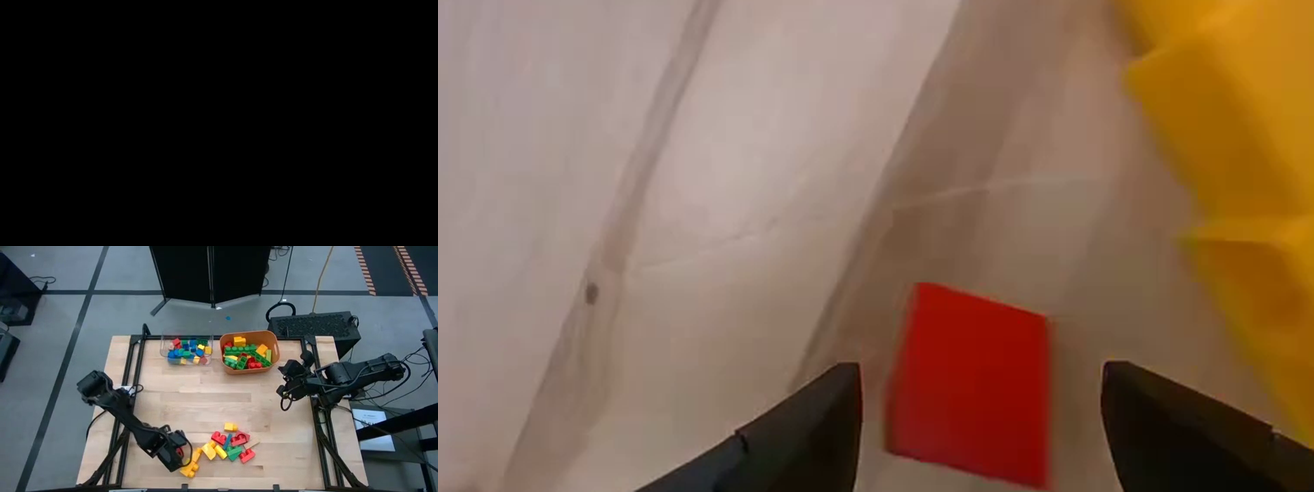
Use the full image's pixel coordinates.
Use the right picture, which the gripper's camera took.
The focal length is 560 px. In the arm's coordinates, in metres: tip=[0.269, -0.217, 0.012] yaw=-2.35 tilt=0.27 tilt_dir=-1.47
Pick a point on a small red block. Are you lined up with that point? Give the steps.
Small red block: pixel (971, 387)
Spot straight below the gripper: (976, 392)
Gap right in the picture ≈ -0.001 m
Gap up in the picture ≈ 0.001 m
Picture right, in the arm's axes = (cos(yaw), sin(yaw)) = (cos(-2.35), sin(-2.35)) = (-0.703, -0.711)
Picture up, in the arm's axes = (-sin(yaw), cos(yaw)) = (0.711, -0.703)
Move = gap right * picture right + gap up * picture up = -0.001 * (-0.703, -0.711) + 0.001 * (0.711, -0.703) = (0.001, 0.000) m
New position = tip + move = (0.269, -0.217) + (0.001, 0.000) = (0.270, -0.217) m
Distance to move = sqrt(0.001^2 + 0.000^2) = 0.001 m
Lined up (within 0.02 m)? 0.001 < 0.02, so yes
